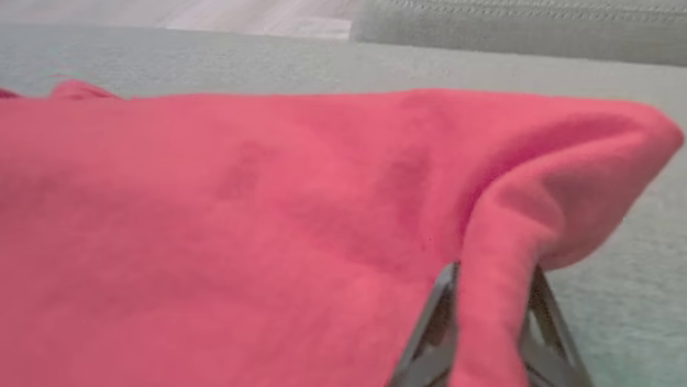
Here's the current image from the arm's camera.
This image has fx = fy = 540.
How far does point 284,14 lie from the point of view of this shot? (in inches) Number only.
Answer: 51.3
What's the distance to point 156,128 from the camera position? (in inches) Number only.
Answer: 5.6
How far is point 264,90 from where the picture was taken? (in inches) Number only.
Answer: 11.1
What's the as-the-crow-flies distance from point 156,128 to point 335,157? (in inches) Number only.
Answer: 1.8
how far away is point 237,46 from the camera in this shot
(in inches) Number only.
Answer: 13.6
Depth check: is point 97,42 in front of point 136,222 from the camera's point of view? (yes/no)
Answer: No
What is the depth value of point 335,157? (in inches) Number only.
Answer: 4.9
